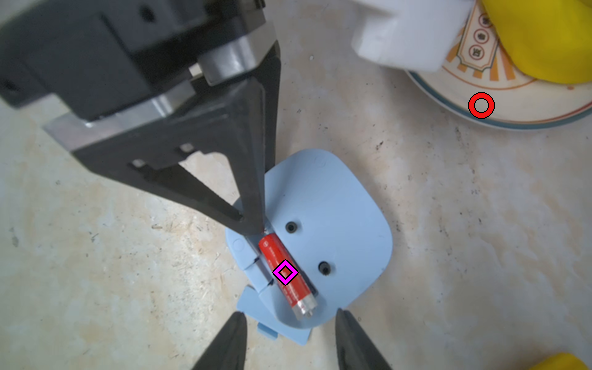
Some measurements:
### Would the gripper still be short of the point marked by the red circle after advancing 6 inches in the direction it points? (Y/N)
N

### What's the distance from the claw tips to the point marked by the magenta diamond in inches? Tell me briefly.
The gap is 1.1 inches.

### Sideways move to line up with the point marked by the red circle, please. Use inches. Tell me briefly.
Should be 5.4 inches right.

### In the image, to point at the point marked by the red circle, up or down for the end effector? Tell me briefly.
The gripper should go up.

